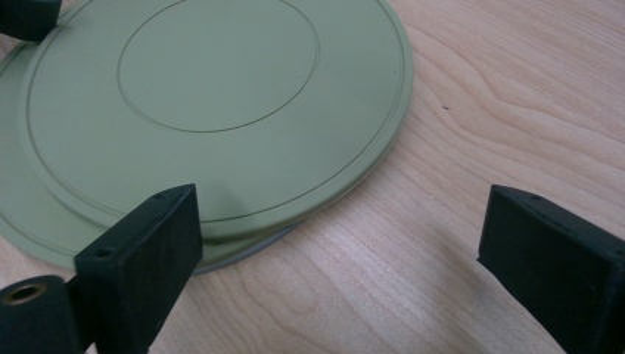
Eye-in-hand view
pixel column 100, row 338 depth from viewpoint: 6 centimetres
which farther the bottom plate @ column 28, row 221 vs pixel column 556, row 18: pixel column 556, row 18
estimated depth of pixel column 151, row 106: 12 centimetres
pixel column 431, row 102 distance from viewpoint: 14 centimetres
farthest of pixel column 465, row 84 and the top plate @ column 214, row 95: pixel column 465, row 84
pixel column 594, row 37 distance from lens: 16 centimetres
range to pixel column 472, row 162: 13 centimetres
